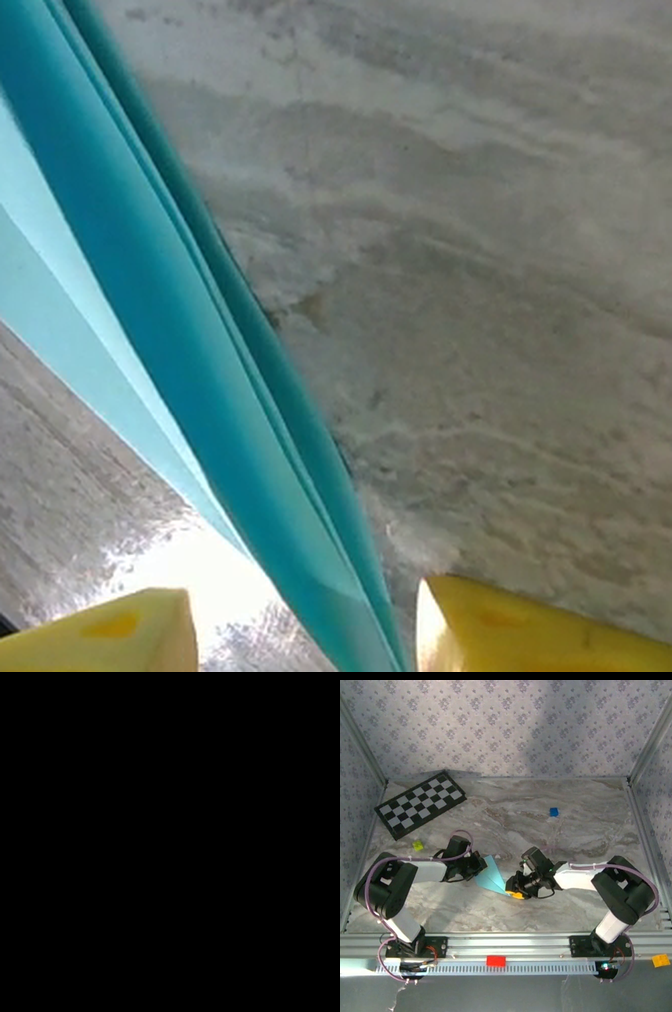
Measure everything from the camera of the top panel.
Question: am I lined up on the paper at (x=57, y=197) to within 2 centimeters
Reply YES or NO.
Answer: NO

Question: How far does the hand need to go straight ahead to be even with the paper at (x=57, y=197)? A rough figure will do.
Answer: roughly 1 inch

